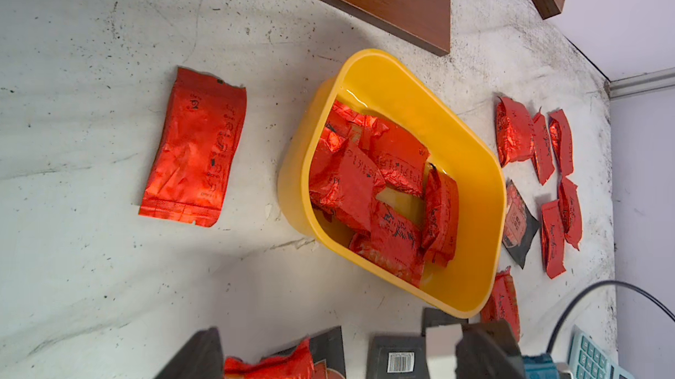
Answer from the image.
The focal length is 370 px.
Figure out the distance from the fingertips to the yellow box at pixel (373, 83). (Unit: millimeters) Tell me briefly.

About 275 millimetres straight-line.

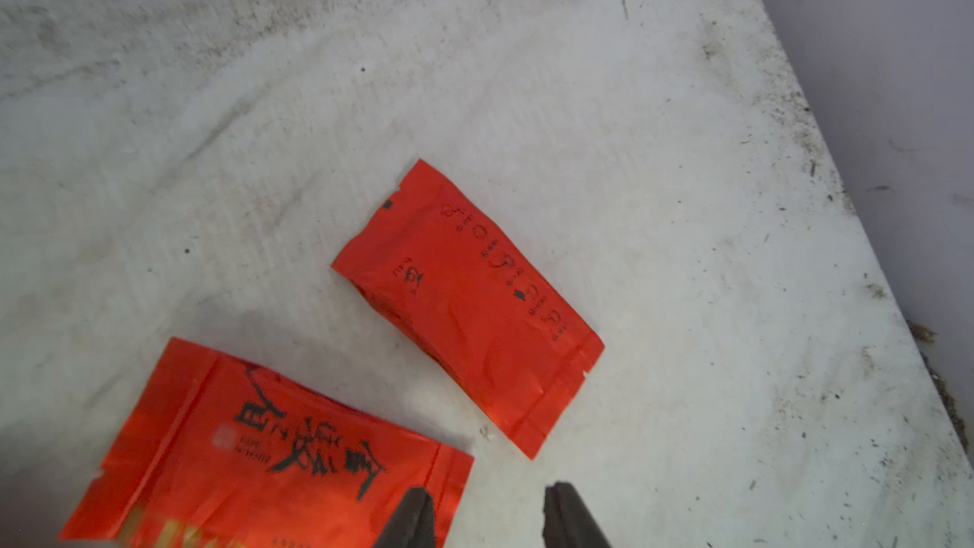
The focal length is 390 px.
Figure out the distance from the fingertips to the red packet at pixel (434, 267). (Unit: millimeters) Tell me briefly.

About 76 millimetres straight-line.

